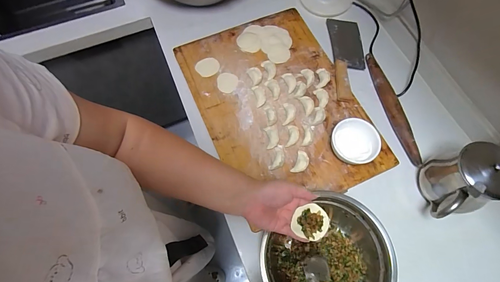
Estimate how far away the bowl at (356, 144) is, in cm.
58.7
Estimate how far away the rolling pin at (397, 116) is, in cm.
65.7
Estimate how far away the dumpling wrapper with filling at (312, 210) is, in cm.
44.1
